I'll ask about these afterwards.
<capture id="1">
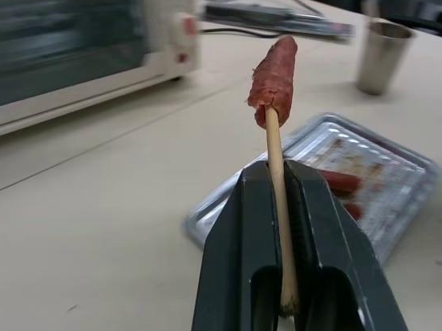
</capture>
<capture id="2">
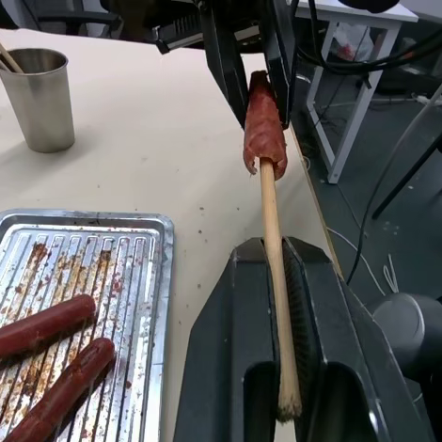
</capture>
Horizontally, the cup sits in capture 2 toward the left.
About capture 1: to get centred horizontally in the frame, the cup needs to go left.
